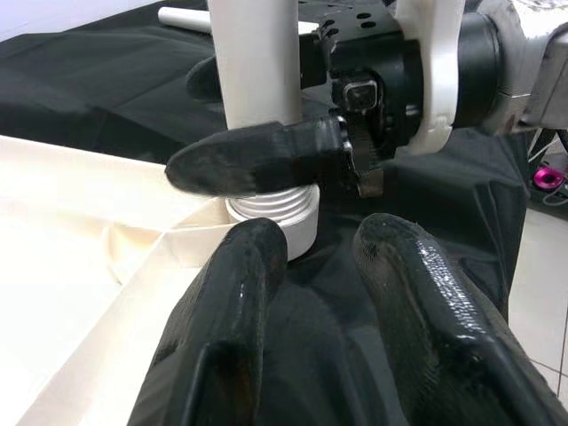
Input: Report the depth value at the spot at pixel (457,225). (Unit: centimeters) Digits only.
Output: 24.7
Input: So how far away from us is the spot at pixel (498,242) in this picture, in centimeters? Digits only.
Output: 24.3
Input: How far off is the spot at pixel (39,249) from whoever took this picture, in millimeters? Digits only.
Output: 221
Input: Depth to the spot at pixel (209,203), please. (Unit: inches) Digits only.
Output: 8.1
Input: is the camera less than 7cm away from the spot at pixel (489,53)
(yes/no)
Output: No.
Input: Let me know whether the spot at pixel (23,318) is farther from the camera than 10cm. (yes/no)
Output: Yes.
